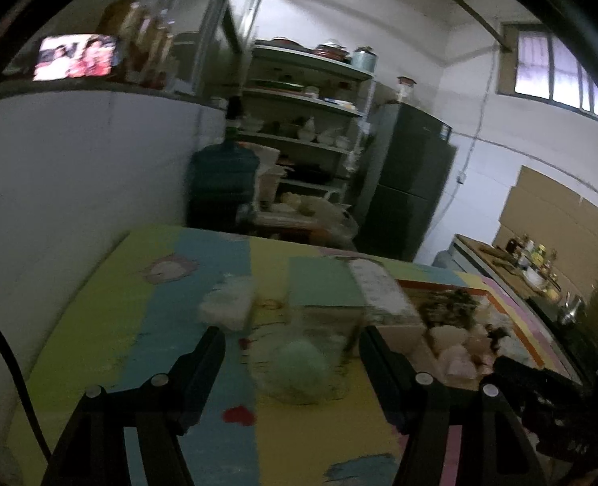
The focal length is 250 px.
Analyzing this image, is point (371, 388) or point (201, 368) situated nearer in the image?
point (201, 368)

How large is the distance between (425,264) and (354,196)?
948 mm

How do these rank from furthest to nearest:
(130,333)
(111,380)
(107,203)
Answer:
(107,203), (130,333), (111,380)

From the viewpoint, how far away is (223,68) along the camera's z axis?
4.384ft

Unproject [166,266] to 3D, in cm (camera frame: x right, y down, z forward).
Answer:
(-19.6, 3.1, 32.4)

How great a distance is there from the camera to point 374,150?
6.345ft

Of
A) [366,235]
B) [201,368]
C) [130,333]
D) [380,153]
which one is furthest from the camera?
[366,235]

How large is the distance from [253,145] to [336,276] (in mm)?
1108

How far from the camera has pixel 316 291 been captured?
0.789ft

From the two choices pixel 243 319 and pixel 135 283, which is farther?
pixel 135 283

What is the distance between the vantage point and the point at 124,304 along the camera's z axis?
23.8cm

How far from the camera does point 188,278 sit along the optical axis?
31.1 cm

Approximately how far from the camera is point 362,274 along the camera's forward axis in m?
0.307

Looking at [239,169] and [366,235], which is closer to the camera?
[239,169]

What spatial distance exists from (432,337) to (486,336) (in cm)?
8.7

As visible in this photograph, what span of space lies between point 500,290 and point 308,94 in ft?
6.470

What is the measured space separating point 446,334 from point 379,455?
17.7 centimetres

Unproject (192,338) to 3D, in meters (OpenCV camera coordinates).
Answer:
(-0.112, 0.099, 0.226)

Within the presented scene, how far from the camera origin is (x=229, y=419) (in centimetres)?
15.9

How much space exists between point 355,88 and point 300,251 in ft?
6.864

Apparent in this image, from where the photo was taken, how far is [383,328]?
22.8 cm

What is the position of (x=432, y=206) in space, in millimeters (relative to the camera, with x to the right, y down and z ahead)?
(1224, -360, 2016)

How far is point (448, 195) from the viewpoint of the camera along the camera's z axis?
1928mm
